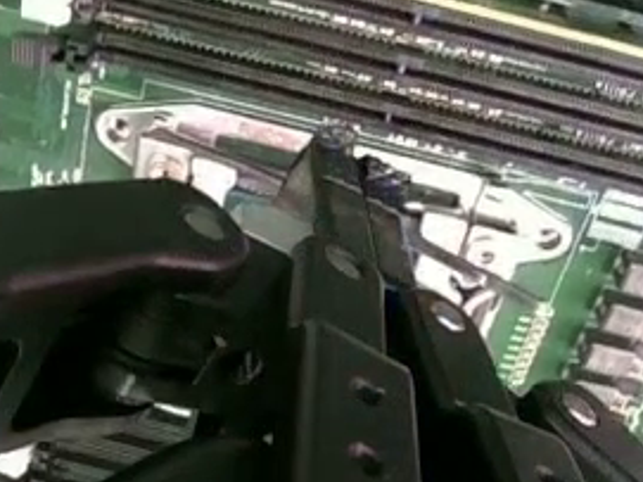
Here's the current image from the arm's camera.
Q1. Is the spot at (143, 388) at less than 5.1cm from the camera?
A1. No

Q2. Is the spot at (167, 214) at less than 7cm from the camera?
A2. No

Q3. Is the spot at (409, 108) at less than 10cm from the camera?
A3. No

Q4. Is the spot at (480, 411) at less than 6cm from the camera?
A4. No

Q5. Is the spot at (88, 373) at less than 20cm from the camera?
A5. Yes

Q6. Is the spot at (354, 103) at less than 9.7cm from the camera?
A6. No

